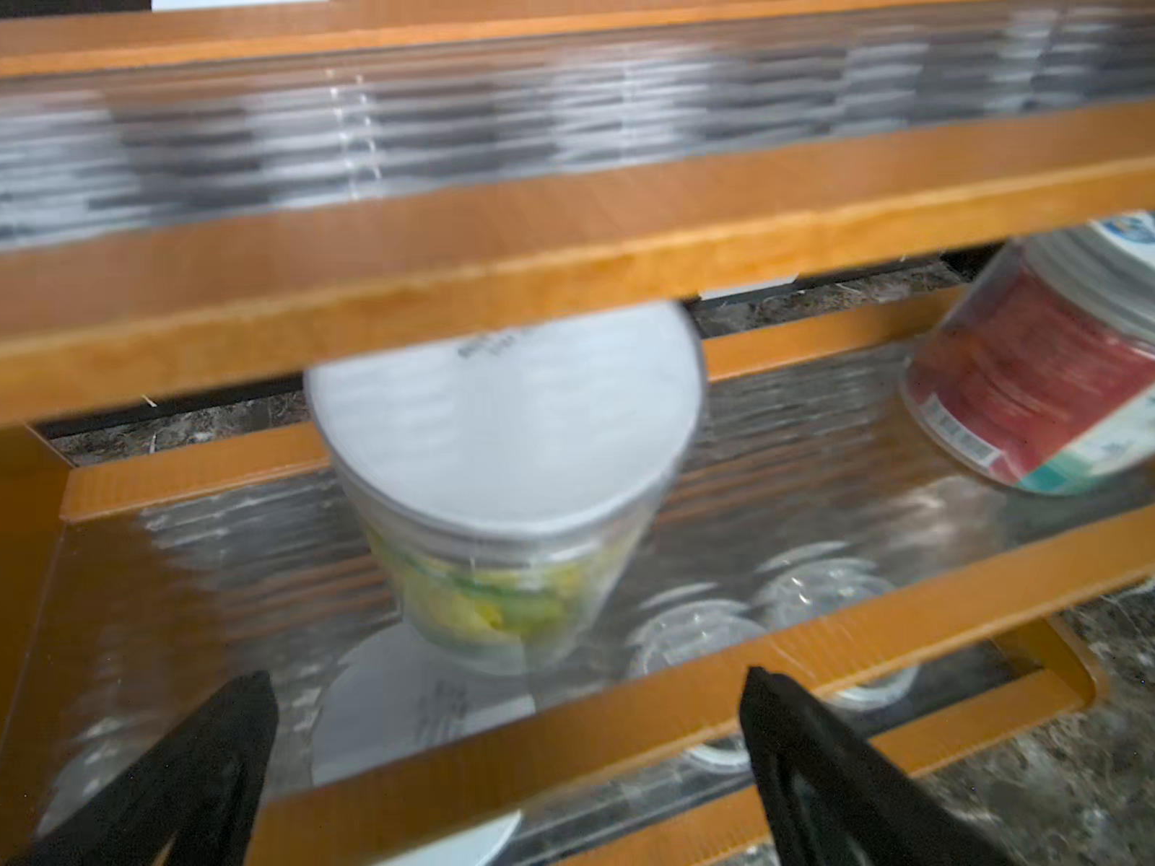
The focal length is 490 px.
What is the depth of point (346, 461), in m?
0.086
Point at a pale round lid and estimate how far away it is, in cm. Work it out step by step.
Pixel: (509, 431)
Edge pixels: (342, 464), (701, 400)
Size in the image = √((701 − 342)² + (464 − 400)²) = 365 px
Real size ≈ 6.9 cm
Distance = focal length × real size / size in the image = 490 × 6.9 / 365 = 9.3 cm
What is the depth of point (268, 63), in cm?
9.7
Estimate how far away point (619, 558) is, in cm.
10.2
